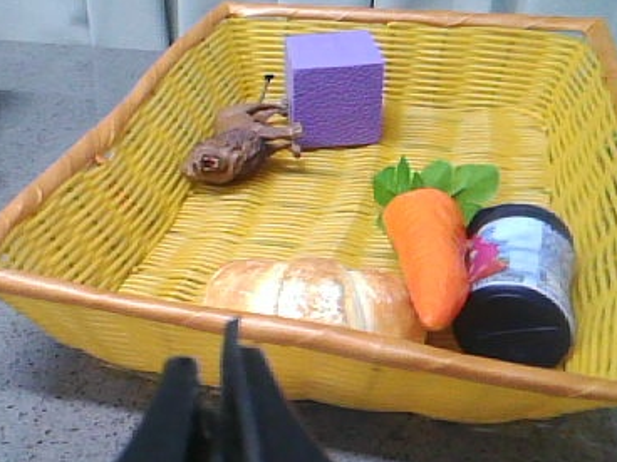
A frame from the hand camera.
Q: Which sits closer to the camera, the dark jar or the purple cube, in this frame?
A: The dark jar
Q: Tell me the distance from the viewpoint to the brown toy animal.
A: Roughly 0.516 m
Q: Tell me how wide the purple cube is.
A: Roughly 0.064 m
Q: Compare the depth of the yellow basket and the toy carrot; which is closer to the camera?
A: The toy carrot
